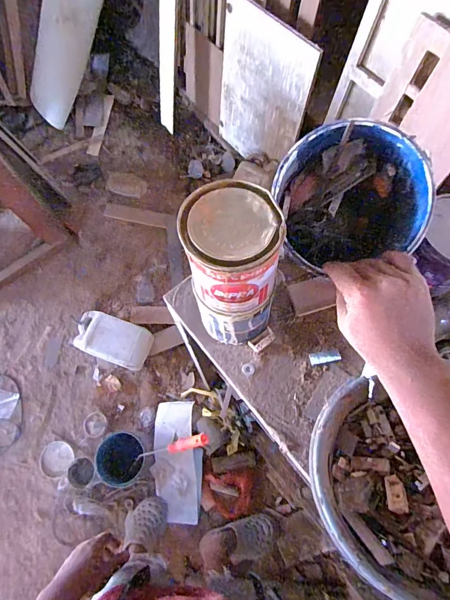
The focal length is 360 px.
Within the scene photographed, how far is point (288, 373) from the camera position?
0.555 m

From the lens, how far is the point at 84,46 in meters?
1.912

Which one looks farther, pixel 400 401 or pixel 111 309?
pixel 111 309

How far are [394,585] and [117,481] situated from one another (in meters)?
1.266

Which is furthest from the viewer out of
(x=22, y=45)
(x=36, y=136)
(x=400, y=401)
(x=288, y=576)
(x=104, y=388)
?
(x=36, y=136)

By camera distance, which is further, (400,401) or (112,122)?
(112,122)

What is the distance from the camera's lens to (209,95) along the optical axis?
6.137 feet

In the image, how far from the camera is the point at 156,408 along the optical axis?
1.515 metres

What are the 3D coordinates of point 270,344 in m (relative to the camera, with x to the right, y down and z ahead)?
(0.070, 0.068, 0.566)

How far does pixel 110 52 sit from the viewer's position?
7.232 ft

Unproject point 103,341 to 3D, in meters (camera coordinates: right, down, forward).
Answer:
(-0.524, 0.180, 1.568)

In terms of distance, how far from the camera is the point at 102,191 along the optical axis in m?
1.881

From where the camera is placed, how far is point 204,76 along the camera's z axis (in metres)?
1.873

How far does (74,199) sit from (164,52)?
0.835m

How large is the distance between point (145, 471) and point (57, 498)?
364 millimetres

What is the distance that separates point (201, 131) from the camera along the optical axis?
2070 mm

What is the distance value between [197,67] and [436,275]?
1890mm

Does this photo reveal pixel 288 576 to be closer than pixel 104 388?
Yes

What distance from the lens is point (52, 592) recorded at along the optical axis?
56.3 cm

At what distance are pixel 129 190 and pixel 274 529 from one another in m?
1.655

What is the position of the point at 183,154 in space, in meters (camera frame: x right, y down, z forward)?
(-0.233, -0.806, 2.019)

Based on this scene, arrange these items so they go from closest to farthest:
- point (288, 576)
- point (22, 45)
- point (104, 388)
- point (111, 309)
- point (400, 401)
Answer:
point (400, 401) → point (288, 576) → point (104, 388) → point (111, 309) → point (22, 45)

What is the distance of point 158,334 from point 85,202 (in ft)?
2.655
